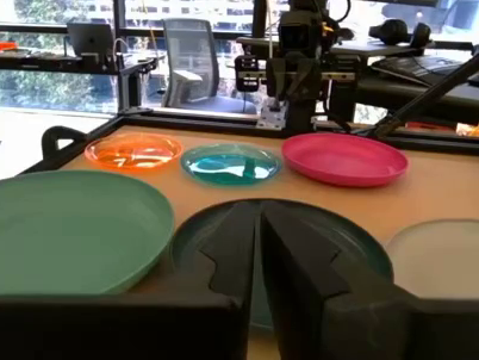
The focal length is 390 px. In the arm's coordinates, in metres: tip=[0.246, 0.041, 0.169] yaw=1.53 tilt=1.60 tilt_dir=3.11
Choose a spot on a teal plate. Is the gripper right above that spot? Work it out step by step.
Teal plate: pixel (60, 233)
Going straight down, the gripper lands: below the image
Gap right in the image ≈ -0.181 m
Gap up in the image ≈ 0.279 m
Image right, in the arm's axes = (cos(yaw), sin(yaw)) = (cos(1.53), sin(1.53)) = (0.041, 0.999)
Image up, in the arm's axes = (-sin(yaw), cos(yaw)) = (-0.999, 0.041)
Move = gap right × image right + gap up × image up = -0.181 × (0.041, 0.999) + 0.279 × (-0.999, 0.041) = (-0.286, -0.169) m
Target = tip + move = (0.246, 0.041) + (-0.286, -0.169) = (-0.040, -0.128) m
Length of the move = √((-0.286)² + (-0.169)²) = 0.332 m
Lined up (within 0.02 m)? 0.332 ≥ 0.02, so no
